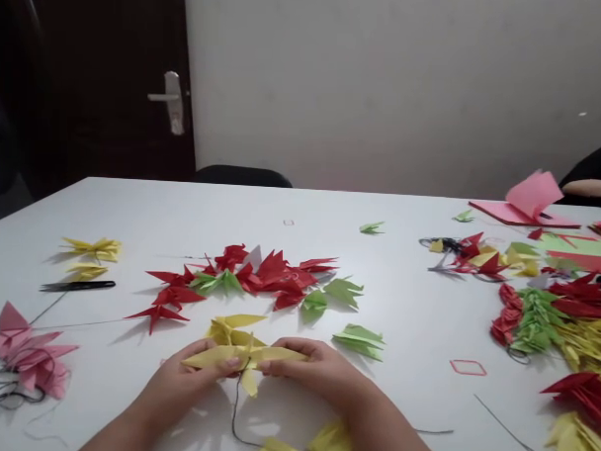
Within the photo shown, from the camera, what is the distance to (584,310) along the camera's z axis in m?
0.467

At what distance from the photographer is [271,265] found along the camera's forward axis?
1.731 ft

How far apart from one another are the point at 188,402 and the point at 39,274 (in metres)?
0.408

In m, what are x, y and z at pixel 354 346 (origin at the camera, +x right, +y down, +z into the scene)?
(0.071, 0.204, 0.380)

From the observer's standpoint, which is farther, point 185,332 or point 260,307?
point 260,307

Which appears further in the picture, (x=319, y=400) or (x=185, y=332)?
(x=185, y=332)

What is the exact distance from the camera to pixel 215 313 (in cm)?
41.8

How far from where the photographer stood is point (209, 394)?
0.281 meters

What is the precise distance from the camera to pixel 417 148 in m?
2.065

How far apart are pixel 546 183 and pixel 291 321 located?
98.1cm

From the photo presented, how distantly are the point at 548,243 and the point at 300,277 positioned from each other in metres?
0.719

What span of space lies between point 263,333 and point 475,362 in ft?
0.892

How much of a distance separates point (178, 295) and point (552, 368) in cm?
51.0

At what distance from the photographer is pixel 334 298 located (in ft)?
1.574

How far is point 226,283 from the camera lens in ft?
1.548

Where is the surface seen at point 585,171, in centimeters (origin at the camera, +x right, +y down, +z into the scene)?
(117.3, -27.2, 154.7)

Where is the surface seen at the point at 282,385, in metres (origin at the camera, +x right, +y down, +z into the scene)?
(-0.017, 0.227, 0.300)

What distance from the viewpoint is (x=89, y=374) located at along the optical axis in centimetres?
28.6

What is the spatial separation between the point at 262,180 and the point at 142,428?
1.292 m

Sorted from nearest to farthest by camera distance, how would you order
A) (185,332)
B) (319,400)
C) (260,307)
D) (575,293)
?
(319,400) → (185,332) → (260,307) → (575,293)

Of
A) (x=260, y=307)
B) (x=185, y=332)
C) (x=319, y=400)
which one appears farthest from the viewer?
(x=260, y=307)

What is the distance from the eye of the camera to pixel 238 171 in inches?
58.63
